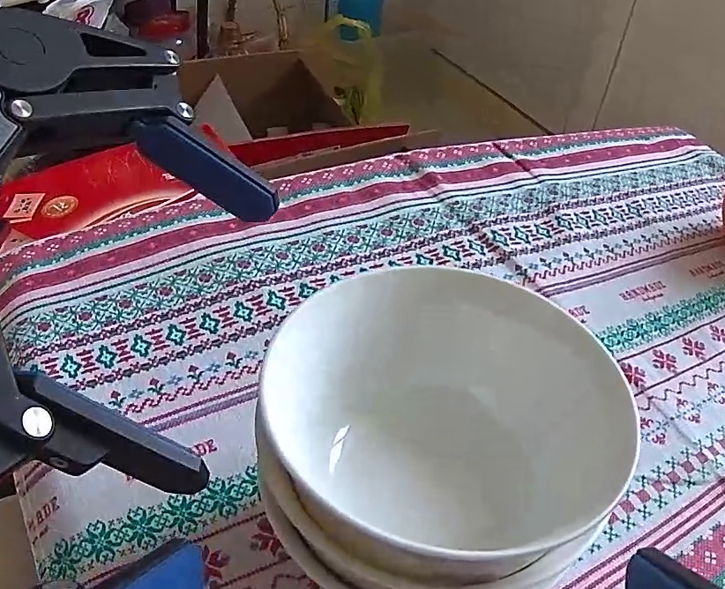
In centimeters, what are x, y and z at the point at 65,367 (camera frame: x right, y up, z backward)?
(-14.0, -3.0, -28.7)

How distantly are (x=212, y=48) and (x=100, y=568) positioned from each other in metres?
1.358

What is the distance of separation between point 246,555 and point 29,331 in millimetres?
164

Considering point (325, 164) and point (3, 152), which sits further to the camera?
point (325, 164)

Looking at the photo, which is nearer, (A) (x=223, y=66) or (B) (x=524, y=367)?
(B) (x=524, y=367)

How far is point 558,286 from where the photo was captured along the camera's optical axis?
0.367 m

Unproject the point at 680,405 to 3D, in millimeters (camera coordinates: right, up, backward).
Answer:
(165, -54, -310)

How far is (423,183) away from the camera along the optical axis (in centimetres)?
43.2

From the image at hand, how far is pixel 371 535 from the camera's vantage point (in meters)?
0.149

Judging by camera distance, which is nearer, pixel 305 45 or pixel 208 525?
pixel 208 525

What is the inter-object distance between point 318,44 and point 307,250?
1.117m

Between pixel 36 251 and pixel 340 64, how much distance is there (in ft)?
3.708

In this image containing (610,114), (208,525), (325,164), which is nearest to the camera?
(208,525)

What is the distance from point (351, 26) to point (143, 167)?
79.9cm

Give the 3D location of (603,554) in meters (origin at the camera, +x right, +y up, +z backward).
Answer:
(0.100, -0.106, -0.243)

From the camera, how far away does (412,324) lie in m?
0.214

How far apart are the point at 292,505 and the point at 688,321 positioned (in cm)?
29.1

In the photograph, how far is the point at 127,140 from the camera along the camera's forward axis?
0.679 feet

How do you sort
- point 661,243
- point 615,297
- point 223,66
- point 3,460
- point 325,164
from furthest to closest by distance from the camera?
point 223,66 > point 325,164 > point 661,243 > point 615,297 > point 3,460

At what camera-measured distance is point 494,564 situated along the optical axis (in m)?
0.149

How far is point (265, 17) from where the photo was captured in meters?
1.548

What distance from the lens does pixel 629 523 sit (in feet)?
0.840

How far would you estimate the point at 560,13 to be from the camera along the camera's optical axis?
1390 mm
